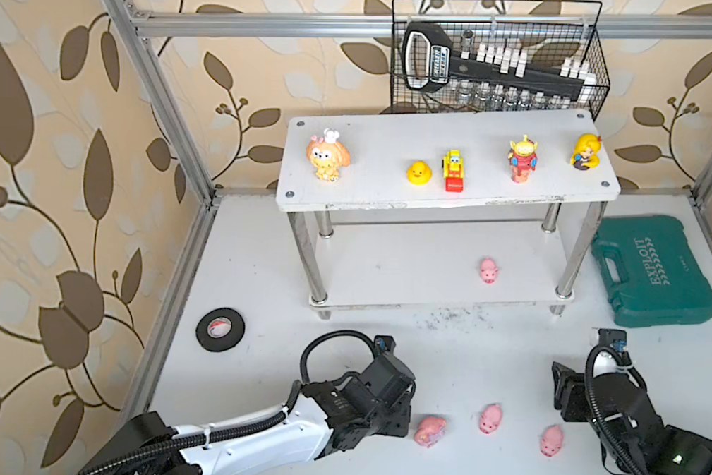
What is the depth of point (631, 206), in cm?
120.7
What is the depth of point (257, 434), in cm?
51.9
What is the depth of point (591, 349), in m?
0.652
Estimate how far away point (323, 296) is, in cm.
96.0
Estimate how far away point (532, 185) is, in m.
0.762
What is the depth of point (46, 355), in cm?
75.5
